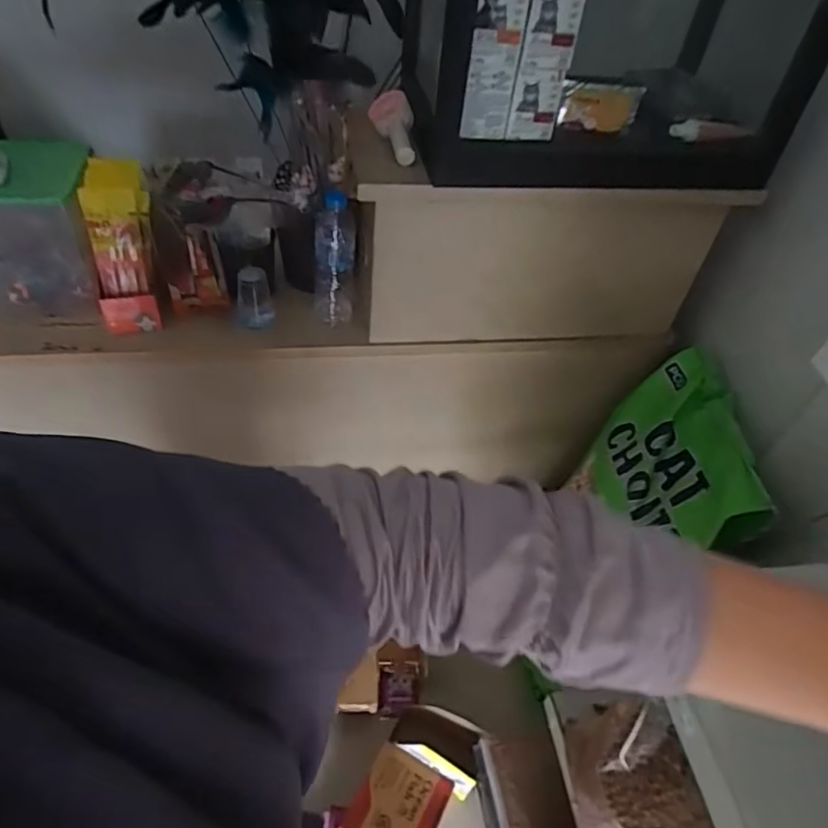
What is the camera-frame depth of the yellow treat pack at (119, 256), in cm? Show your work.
Opposite edges: (110, 157), (126, 333)
Real size parallel to the image plane ≈ 27.1 cm
Size in pixels = sqrt((126 - 110)^2 + (333 - 157)^2) = 177 px
Focal length ≈ 600 px
Distance from the camera = focal length * real size / size in pixels = 600 * 27.1 / 177 = 91.9 cm
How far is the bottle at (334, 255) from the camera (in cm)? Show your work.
Opposite edges: (334, 187), (334, 325)
Real size parallel to the image plane ≈ 22.5 cm
Size in pixels = 325 - 187 = 138 px
Distance from the camera = focal length * real size / size in pixels = 600 * 22.5 / 138 = 97.8 cm
